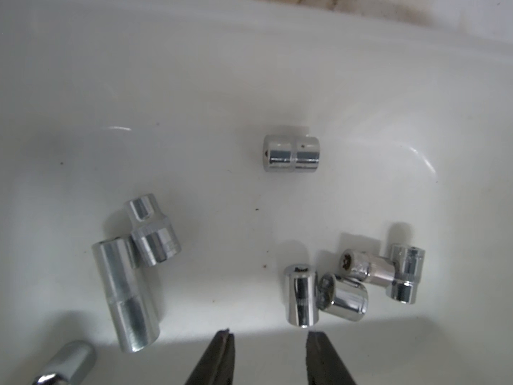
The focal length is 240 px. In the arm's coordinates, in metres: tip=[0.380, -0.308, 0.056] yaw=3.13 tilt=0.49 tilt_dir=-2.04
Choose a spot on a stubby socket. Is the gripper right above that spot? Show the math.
Stubby socket: pixel (153, 228)
Where the gripper would land: (254, 302)
Offset right in the image ≈ -0.047 m
Offset up in the image ≈ 0.040 m
Image right, in the arm's axes = (cos(yaw), sin(yaw)) = (cos(3.13), sin(3.13)) = (-1.000, 0.012)
Image up, in the arm's axes = (-sin(yaw), cos(yaw)) = (-0.012, -1.000)
Move = offset right × image right + offset up × image up = -0.047 × (-1.000, 0.012) + 0.040 × (-0.012, -1.000) = (0.047, -0.041) m
New position = tip + move = (0.380, -0.308) + (0.047, -0.041) = (0.427, -0.349) m
Distance to move = √(0.047² + (-0.041)²) = 0.062 m
Lined up (within 0.02 m)? 0.062 ≥ 0.02, so no
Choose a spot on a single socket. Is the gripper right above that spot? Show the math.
Single socket: pixel (292, 152)
Where the gripper would land: (254, 302)
Offset right in the image ≈ 0.017 m
Offset up in the image ≈ 0.074 m
Image right, in the arm's axes = (cos(yaw), sin(yaw)) = (cos(3.13), sin(3.13)) = (-1.000, 0.012)
Image up, in the arm's axes = (-sin(yaw), cos(yaw)) = (-0.012, -1.000)
Move = offset right × image right + offset up × image up = 0.017 × (-1.000, 0.012) + 0.074 × (-0.012, -1.000) = (-0.018, -0.074) m
New position = tip + move = (0.380, -0.308) + (-0.018, -0.074) = (0.362, -0.382) m
Distance to move = √((-0.018)² + (-0.074)²) = 0.076 m
Lined up (within 0.02 m)? 0.076 ≥ 0.02, so no
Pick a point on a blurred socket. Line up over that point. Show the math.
Blurred socket: pixel (58, 378)
Where the gripper would land: (254, 302)
Offset right in the image ≈ -0.086 m
Offset up in the image ≈ -0.017 m
Image right, in the arm's axes = (cos(yaw), sin(yaw)) = (cos(3.13), sin(3.13)) = (-1.000, 0.012)
Image up, in the arm's axes = (-sin(yaw), cos(yaw)) = (-0.012, -1.000)
Move = offset right × image right + offset up × image up = -0.086 × (-1.000, 0.012) + (-0.017) × (-0.012, -1.000) = (0.086, 0.016) m
New position = tip + move = (0.380, -0.308) + (0.086, 0.016) = (0.466, -0.292) m
Distance to move = √(0.086² + 0.016²) = 0.087 m
Already lined up (within 0.02 m)? 0.087 ≥ 0.02, so no
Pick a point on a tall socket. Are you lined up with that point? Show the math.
Tall socket: pixel (126, 296)
Where the gripper would land: (254, 302)
Offset right in the image ≈ -0.059 m
Offset up in the image ≈ 0.012 m
Image right, in the arm's axes = (cos(yaw), sin(yaw)) = (cos(3.13), sin(3.13)) = (-1.000, 0.012)
Image up, in the arm's axes = (-sin(yaw), cos(yaw)) = (-0.012, -1.000)
Move = offset right × image right + offset up × image up = -0.059 × (-1.000, 0.012) + 0.012 × (-0.012, -1.000) = (0.059, -0.013) m
New position = tip + move = (0.380, -0.308) + (0.059, -0.013) = (0.439, -0.321) m
Distance to move = √(0.059² + (-0.013)²) = 0.060 m
Lined up (within 0.02 m)? 0.060 ≥ 0.02, so no
